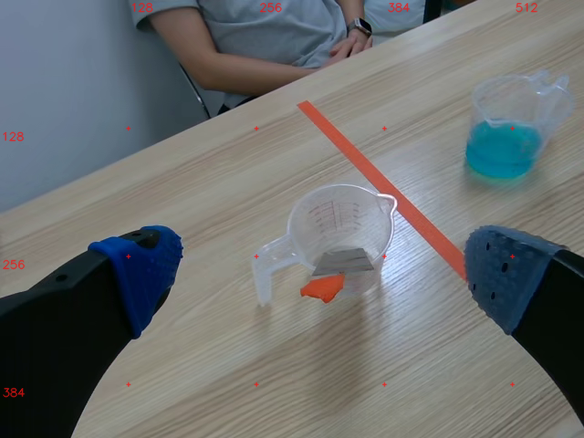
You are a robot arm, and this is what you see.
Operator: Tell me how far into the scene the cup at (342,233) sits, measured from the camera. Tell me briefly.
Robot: About 39 cm.
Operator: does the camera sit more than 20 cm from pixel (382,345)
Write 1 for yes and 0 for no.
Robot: 1
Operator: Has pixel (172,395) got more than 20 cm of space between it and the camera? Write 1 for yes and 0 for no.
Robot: 1
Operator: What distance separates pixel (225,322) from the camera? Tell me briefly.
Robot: Roughly 37 cm from the viewpoint.
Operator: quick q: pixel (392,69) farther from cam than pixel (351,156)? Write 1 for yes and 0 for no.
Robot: 1
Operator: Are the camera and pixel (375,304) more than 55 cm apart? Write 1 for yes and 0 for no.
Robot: 0
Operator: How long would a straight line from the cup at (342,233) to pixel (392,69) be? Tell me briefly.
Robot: roughly 35 cm
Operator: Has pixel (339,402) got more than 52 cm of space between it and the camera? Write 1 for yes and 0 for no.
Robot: 0
